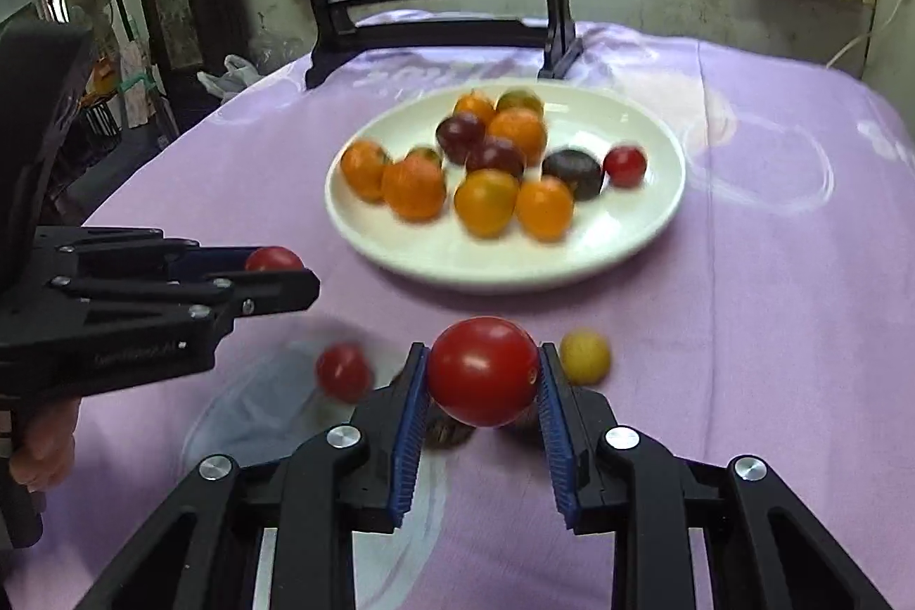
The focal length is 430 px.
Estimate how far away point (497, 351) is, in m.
0.104
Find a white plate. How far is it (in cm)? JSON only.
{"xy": [612, 226], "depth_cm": 27.1}
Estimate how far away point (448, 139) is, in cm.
32.5
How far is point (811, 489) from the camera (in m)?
0.133
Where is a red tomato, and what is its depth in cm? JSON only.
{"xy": [483, 365], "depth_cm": 10.2}
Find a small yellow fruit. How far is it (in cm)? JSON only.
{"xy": [585, 352], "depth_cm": 19.4}
